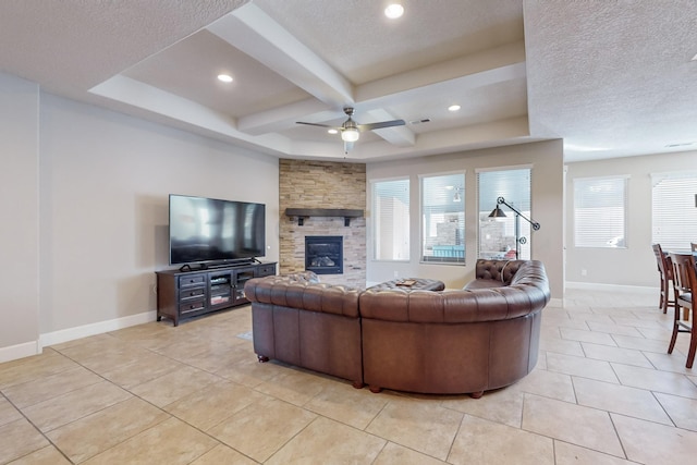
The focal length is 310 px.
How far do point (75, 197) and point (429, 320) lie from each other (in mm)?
4318

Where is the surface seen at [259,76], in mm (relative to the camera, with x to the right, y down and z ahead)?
(-1053, -1847, 3734)

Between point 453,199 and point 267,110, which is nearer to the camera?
point 267,110

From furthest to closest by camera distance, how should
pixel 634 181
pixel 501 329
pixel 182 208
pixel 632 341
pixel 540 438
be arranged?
pixel 634 181
pixel 182 208
pixel 632 341
pixel 501 329
pixel 540 438

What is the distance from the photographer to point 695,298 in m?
2.83

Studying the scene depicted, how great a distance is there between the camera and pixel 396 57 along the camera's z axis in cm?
330

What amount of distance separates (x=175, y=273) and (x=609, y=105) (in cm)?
582

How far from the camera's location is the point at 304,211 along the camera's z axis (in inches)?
258

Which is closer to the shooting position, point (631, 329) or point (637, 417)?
point (637, 417)

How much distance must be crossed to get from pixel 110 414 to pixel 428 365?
7.57 ft

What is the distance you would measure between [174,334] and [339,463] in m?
3.07

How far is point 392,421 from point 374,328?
24.5 inches

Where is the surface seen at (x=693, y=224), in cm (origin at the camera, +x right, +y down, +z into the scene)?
(642, -14, 587)

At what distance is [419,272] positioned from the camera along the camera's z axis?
661cm

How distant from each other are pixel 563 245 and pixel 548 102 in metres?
2.72

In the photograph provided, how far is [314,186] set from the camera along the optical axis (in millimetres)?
6812

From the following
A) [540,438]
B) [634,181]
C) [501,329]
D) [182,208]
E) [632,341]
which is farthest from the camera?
[634,181]

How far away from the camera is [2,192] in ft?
10.3

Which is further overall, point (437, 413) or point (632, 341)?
point (632, 341)

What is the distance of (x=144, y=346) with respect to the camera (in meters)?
3.54

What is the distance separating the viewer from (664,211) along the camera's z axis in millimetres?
6086

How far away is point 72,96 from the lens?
3.67 meters

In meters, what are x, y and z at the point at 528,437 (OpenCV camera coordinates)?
(1.11, 1.26, 1.95)
